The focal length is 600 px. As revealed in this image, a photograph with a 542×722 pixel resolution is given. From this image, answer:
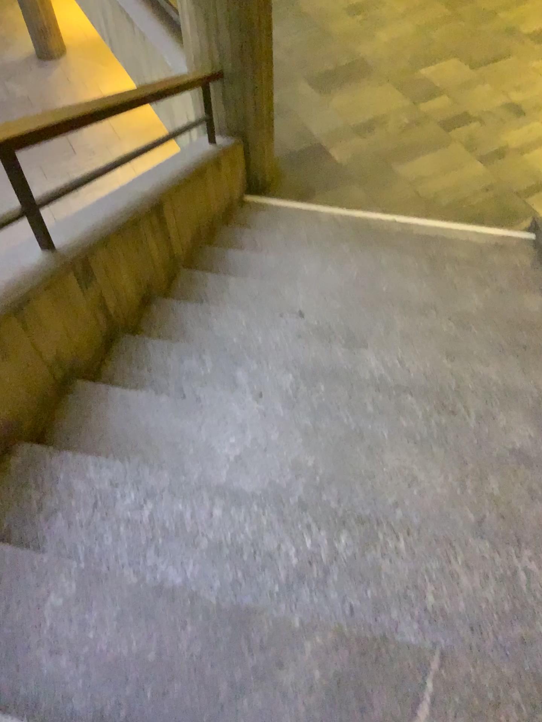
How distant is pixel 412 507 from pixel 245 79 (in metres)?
2.91

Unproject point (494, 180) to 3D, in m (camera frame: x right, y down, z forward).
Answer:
(1.65, -1.28, 4.41)

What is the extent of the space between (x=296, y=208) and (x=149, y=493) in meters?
2.91

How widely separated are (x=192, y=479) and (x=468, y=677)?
85 cm

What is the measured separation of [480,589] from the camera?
1.50 metres

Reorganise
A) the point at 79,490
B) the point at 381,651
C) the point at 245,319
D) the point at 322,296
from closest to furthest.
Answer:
1. the point at 381,651
2. the point at 79,490
3. the point at 245,319
4. the point at 322,296

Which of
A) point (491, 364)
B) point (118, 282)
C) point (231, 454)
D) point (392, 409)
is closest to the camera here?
point (231, 454)

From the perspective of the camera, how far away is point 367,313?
9.34 ft

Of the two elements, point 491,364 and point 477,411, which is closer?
point 477,411

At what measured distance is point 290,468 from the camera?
186 centimetres

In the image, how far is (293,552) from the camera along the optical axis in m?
1.56

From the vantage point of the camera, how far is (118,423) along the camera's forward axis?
1983 mm

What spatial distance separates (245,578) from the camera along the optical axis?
1521mm

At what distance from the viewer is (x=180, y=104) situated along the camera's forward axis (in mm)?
3678

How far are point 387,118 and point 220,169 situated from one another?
2.03 m

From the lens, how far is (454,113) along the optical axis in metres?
4.92

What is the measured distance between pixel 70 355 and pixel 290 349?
887 mm

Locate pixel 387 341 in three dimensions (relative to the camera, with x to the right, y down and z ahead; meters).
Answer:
(0.51, -0.05, 2.62)

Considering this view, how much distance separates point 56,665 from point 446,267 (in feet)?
9.32

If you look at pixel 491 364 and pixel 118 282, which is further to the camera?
pixel 491 364

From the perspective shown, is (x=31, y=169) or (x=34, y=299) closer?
(x=34, y=299)

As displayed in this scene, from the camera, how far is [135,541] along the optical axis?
159 cm

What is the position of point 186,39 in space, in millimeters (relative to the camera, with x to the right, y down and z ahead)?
(-484, -1823, 3469)
